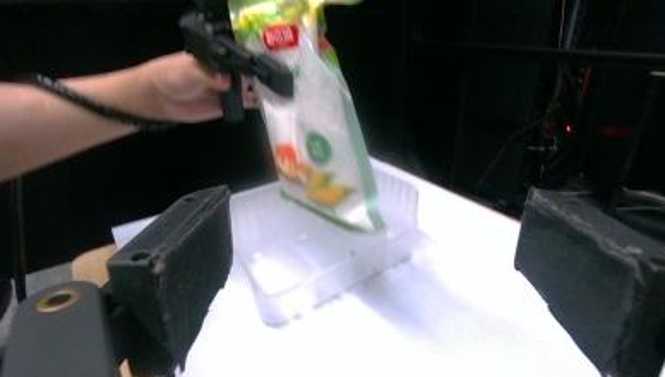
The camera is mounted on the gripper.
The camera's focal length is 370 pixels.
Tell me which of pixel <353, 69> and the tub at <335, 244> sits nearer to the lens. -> The tub at <335, 244>.
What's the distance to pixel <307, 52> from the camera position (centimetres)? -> About 26.4 centimetres.
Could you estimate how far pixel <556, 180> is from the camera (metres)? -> About 2.001 metres.
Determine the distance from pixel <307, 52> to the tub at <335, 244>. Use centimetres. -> About 30.7 centimetres.
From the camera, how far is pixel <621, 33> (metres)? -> About 1.748 metres.
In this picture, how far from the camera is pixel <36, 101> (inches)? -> About 14.3 inches.
